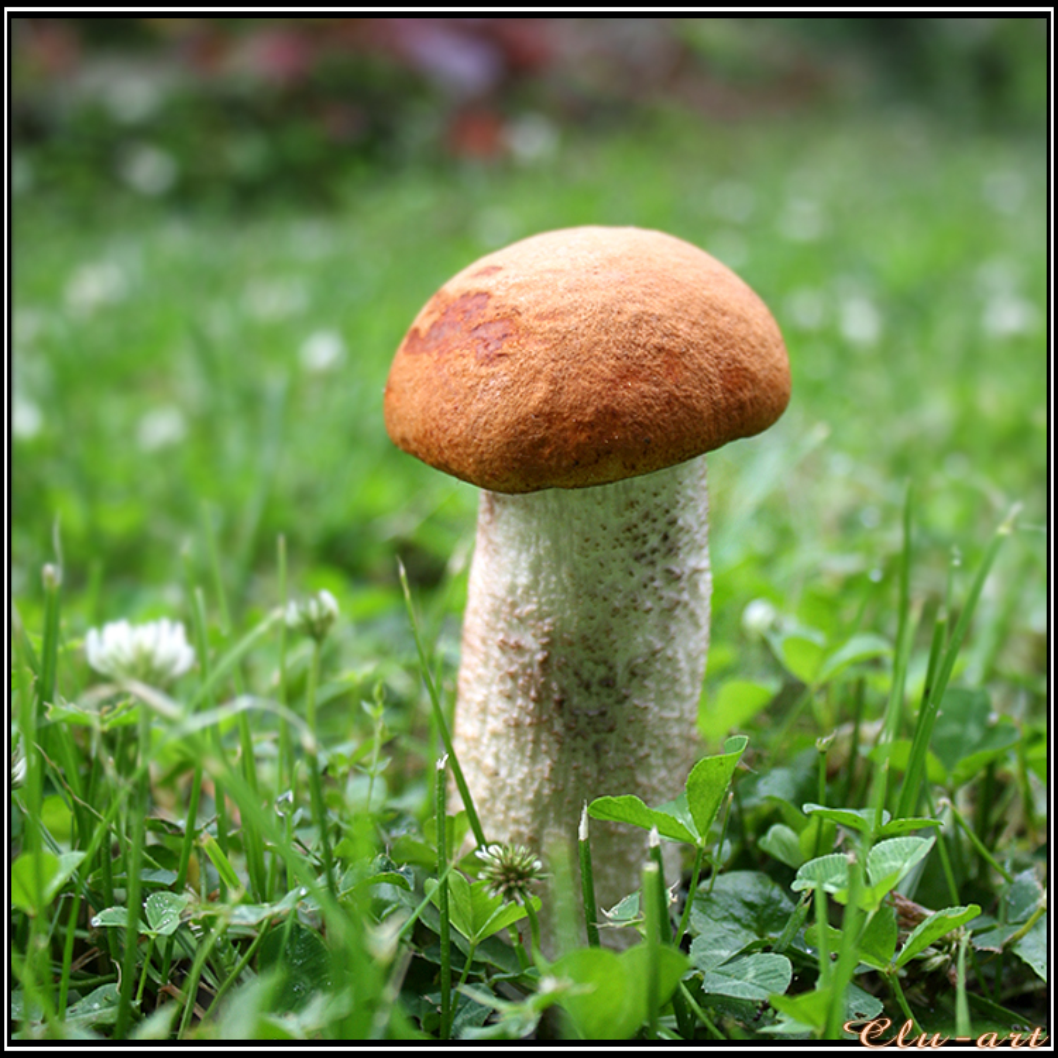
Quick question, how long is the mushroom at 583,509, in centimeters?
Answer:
12.5 cm
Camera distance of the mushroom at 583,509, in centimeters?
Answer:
27.3 cm
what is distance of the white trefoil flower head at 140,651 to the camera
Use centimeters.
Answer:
28.9 cm
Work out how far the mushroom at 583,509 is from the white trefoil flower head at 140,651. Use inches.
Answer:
3.6 in
